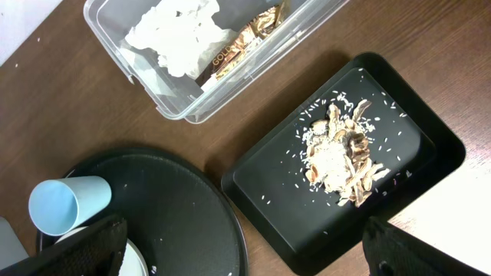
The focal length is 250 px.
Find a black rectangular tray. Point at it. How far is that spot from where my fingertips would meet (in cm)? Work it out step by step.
Where the fingertips would meet: pixel (242, 228), depth ≈ 9.5 cm
Black rectangular tray: pixel (311, 229), depth ≈ 36.8 cm
Ahead = object depth - fingertip depth = 36.8 - 9.5 = 27.3 cm
Right of the fingertips ≈ 10.1 cm
Down from the fingertips ≈ 10.3 cm
Distance = sqrt(ahead^2 + right^2 + down^2) = sqrt(27.3^2 + 10.1^2 + 10.3^2) = 30.9 cm
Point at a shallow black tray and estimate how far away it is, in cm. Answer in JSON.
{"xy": [185, 231], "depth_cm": 39.6}
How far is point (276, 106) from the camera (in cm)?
37.2
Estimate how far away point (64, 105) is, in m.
0.427
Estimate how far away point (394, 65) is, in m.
0.345
